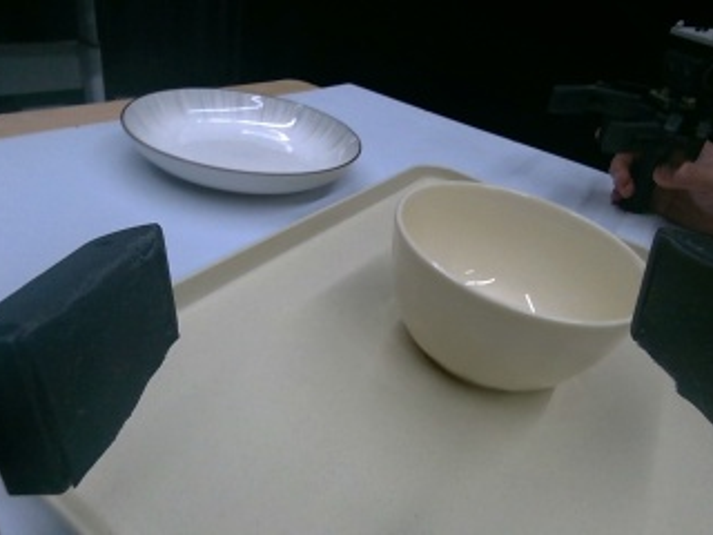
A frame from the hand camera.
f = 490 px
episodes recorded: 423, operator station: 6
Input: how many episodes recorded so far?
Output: 423 episodes
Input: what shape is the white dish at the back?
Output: It's a shallow round dish with gently sloping sides.
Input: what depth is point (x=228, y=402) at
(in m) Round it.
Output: 0.20m
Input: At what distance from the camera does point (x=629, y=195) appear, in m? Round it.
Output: 0.46m
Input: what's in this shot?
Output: A cream bowl sits on a cream tray between two dark gripper jaws, with a white dark-rimmed dish on the table behind and a hand holding a black device at the right.
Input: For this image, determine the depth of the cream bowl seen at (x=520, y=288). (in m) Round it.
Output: 0.28m
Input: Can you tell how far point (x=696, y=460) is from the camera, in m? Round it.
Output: 0.22m
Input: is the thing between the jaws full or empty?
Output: Empty, and sitting upright
